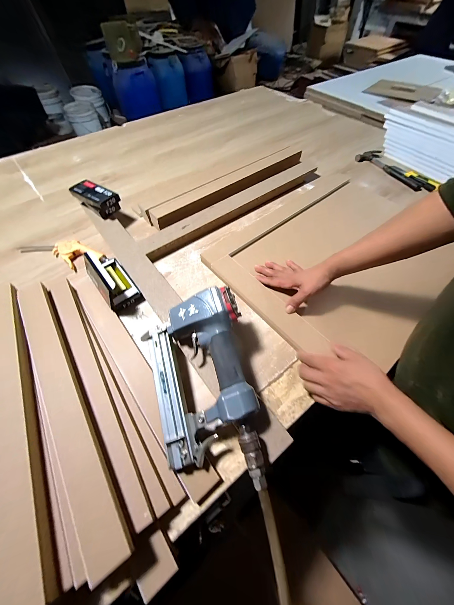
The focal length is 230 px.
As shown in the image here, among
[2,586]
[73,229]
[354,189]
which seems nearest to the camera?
[2,586]

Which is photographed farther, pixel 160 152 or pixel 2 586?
pixel 160 152

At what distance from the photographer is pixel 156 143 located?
0.880 meters

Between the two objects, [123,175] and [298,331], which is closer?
[298,331]

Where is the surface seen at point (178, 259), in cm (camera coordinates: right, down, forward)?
(-11.7, -10.3, 54.3)

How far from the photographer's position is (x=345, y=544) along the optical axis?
88.2 cm

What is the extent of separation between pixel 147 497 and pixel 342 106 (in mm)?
1617

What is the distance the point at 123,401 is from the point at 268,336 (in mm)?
283

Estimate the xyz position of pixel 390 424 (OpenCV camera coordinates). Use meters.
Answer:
(0.205, 0.153, 0.283)

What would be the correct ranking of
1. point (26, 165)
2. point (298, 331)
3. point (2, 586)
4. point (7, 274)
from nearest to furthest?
point (2, 586), point (298, 331), point (7, 274), point (26, 165)

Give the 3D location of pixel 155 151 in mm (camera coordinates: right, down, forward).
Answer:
(-267, -563, 843)

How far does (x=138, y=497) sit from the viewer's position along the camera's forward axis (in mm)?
289

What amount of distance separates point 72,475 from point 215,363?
0.811ft

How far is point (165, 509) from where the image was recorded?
0.284 meters

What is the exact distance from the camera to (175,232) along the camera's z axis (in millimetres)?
554

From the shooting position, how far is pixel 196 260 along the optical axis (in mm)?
542

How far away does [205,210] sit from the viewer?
1.957ft

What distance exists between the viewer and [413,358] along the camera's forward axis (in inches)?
12.55

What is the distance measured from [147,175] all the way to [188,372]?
66.0 cm

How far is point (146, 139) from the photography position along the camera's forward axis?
0.890 m

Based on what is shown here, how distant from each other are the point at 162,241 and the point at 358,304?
17.79 inches

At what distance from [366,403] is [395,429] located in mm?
39

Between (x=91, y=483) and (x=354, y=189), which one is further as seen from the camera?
(x=354, y=189)
